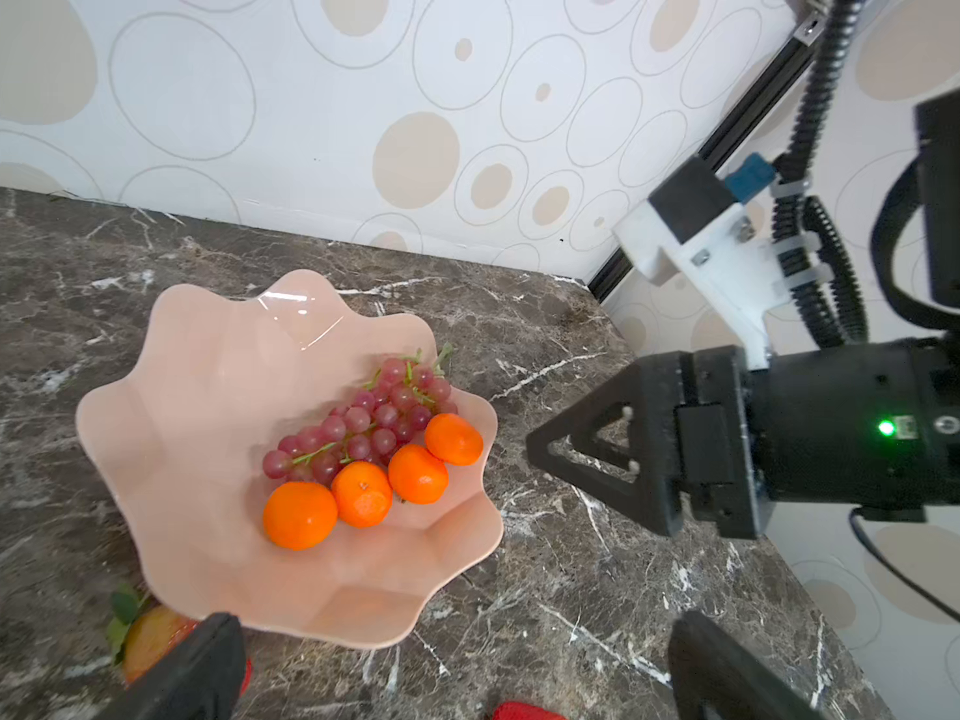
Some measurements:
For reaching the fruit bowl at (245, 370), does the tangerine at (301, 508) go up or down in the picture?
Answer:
Up
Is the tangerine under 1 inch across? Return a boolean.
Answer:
False
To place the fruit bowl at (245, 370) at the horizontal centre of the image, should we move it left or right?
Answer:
Right
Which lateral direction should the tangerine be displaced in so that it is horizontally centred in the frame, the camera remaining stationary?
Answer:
Right
